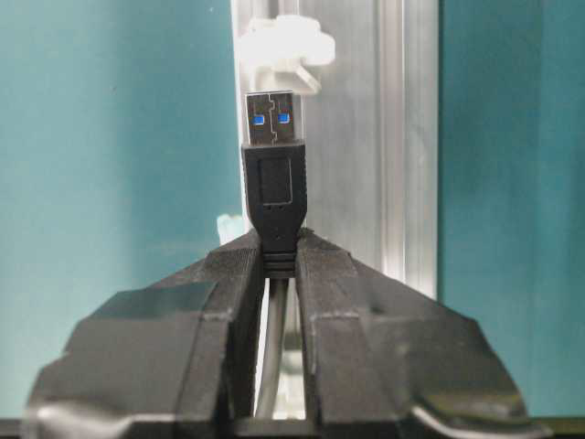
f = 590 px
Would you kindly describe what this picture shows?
A black two-fingered gripper holds a black USB connector upright in front of a silvery metal strip, with teal surfaces on either side.
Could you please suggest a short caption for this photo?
Gripper holding a USB plug
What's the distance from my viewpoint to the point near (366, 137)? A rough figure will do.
18 cm
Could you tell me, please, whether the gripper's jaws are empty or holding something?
Holding something
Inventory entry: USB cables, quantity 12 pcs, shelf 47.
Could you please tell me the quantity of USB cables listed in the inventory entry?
The entry lists a quantity of 12 pcs.
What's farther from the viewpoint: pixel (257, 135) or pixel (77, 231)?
Pixel (77, 231)
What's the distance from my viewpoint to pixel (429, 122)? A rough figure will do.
18 cm
